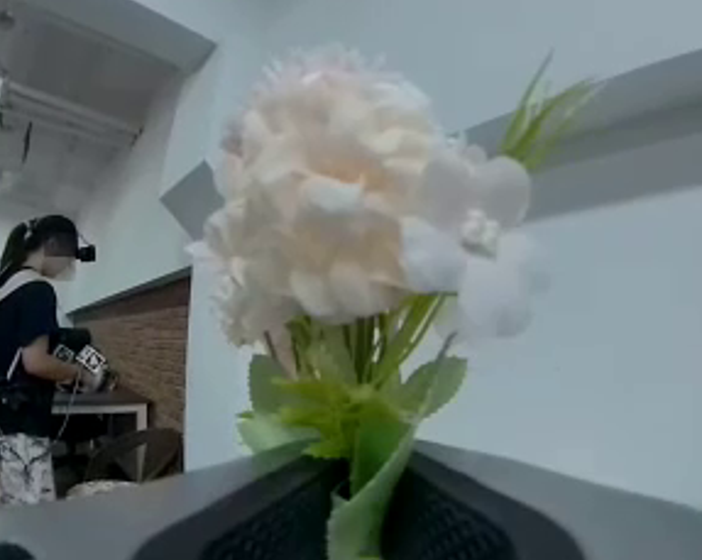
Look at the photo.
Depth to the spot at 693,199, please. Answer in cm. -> ~47.3 cm.
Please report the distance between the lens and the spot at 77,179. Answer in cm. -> ~425.5 cm.
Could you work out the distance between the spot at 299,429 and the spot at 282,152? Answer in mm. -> ~76 mm.
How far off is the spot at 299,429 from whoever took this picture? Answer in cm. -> ~10.3 cm.
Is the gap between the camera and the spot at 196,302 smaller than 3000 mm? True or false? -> True.
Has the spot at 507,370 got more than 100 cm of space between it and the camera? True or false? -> False.
